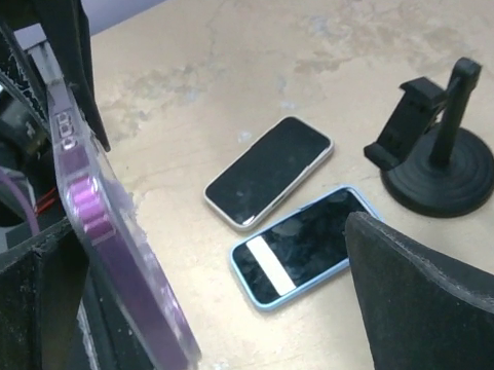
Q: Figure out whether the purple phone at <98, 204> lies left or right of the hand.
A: Looks like left.
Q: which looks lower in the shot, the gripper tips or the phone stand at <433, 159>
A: The gripper tips are lower in the shot.
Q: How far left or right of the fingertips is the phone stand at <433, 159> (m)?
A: 0.214 m right to line up with the phone stand at <433, 159>.
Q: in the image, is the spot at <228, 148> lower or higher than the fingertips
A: The spot at <228, 148> is higher in the image.
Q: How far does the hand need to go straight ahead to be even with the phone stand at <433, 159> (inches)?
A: 8.2 in in the pointing direction.
